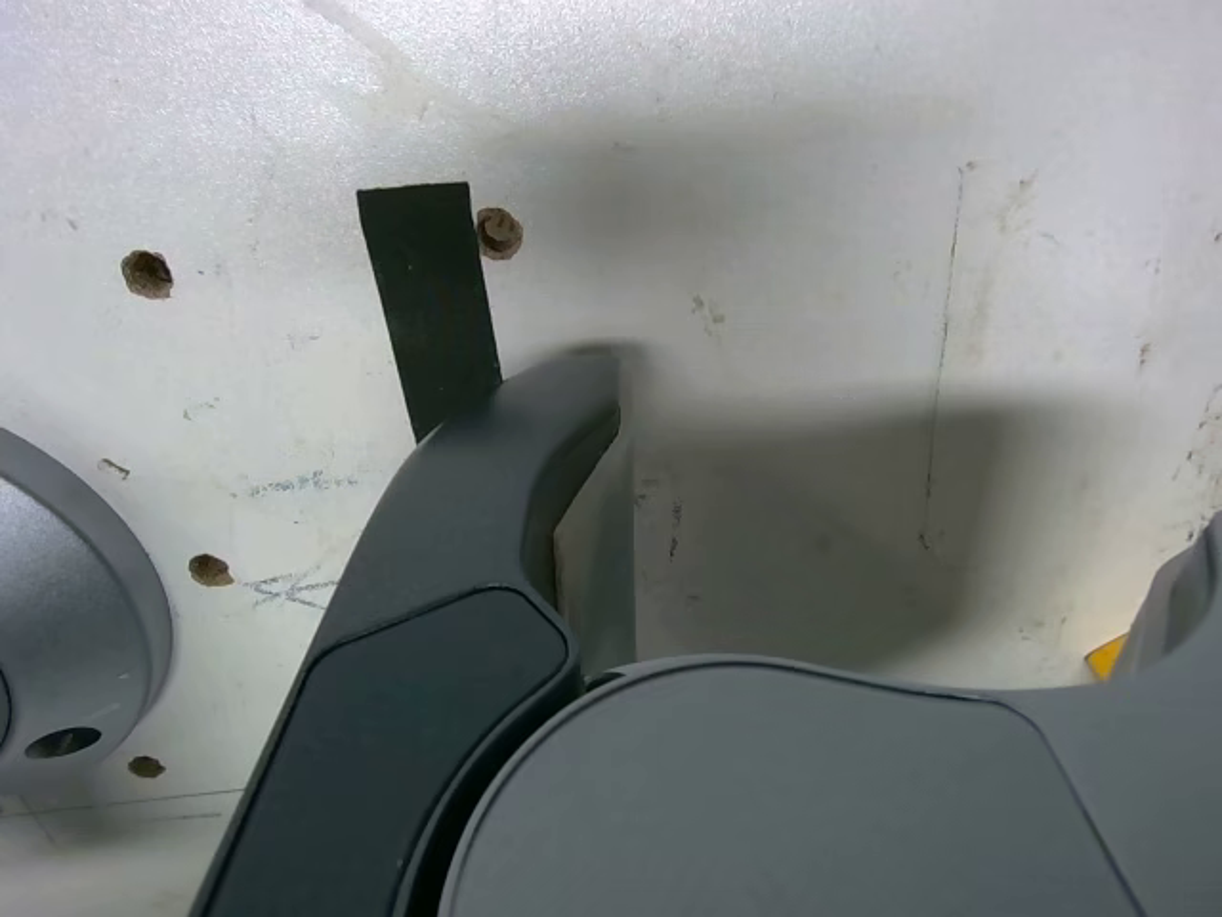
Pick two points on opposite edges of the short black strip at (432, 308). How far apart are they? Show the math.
True span: about 2.0 cm
Edges: (384, 317), (488, 298)
Span in the image = sqrt((488 - 384)^2 + (317 - 298)^2) = 106 px
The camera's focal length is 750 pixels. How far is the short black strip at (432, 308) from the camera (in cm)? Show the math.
Distance from the camera = focal length * true span / span in the image = 750 * 2.0 / 106 = 14.2 cm
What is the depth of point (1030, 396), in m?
0.161
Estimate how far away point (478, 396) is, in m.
0.149
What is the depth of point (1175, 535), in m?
0.181
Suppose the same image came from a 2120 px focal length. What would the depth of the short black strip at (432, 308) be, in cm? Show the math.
Distance from the camera = focal length * true span / span in the image = 2120 * 2.0 / 106 = 40.0 cm
